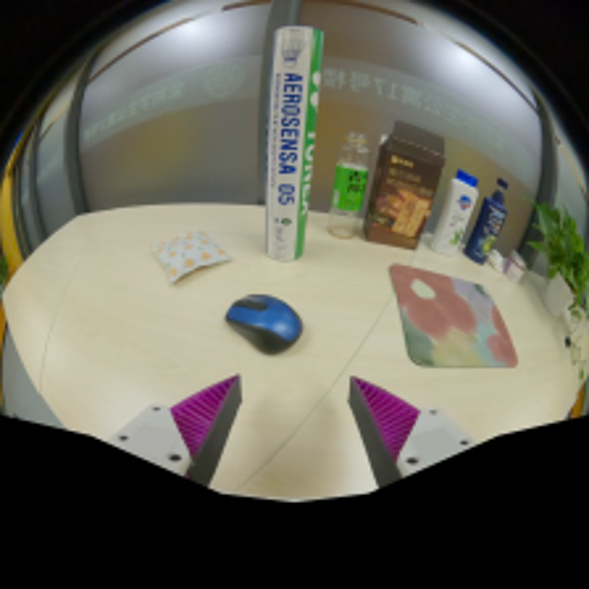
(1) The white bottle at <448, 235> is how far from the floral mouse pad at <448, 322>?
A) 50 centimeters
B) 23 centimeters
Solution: B
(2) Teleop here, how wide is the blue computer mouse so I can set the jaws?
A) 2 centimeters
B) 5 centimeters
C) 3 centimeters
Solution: B
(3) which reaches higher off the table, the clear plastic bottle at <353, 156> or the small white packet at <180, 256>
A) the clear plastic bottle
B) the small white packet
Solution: A
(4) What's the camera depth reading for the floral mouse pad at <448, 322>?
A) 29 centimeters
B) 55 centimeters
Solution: A
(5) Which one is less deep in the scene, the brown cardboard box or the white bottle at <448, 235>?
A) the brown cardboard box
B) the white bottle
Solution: A
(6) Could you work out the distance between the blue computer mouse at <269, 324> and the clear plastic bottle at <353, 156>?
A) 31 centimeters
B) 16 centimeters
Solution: A
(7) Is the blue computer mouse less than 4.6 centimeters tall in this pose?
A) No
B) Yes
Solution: B
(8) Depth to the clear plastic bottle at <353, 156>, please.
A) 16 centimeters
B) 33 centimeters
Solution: B
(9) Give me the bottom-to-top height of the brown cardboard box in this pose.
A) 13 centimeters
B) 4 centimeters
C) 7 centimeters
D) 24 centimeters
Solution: D
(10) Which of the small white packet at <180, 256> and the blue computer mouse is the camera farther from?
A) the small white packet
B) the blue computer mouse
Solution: A
